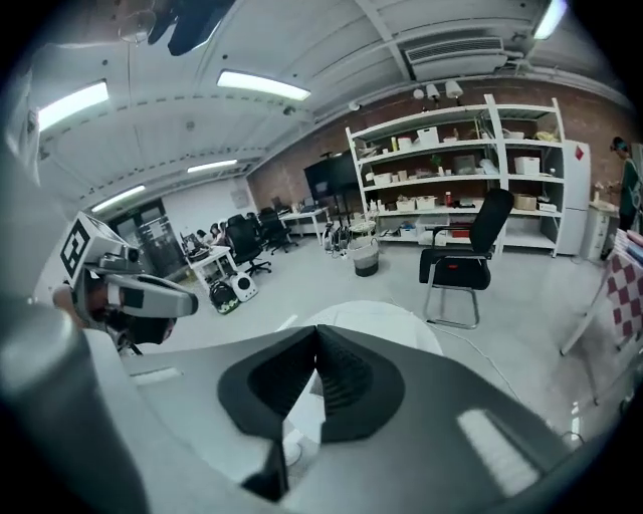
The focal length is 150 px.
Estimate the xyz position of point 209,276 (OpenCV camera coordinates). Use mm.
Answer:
(-2513, 578, 2996)

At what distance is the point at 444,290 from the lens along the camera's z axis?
4.023 feet

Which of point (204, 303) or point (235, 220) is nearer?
point (204, 303)

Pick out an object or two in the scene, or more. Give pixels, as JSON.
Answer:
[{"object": "black chair", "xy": [466, 250]}]

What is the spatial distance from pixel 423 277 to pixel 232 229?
9.448 ft

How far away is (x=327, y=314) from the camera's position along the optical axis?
590 millimetres

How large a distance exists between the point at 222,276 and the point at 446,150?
476.0cm

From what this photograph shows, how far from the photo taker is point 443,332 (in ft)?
2.875

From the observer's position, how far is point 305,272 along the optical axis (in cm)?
236.2

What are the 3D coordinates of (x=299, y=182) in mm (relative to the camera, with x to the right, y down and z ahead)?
(-499, -1796, 3690)

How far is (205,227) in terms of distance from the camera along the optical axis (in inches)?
163.77

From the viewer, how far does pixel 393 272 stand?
1762 mm

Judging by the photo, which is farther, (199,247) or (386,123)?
(199,247)

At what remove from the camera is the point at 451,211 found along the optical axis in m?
1.583

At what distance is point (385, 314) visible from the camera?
42.4cm

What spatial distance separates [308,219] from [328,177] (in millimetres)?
1489

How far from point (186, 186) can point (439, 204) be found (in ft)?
19.578

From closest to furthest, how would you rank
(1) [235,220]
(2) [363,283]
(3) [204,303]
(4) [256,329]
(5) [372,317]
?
(5) [372,317] → (4) [256,329] → (2) [363,283] → (3) [204,303] → (1) [235,220]
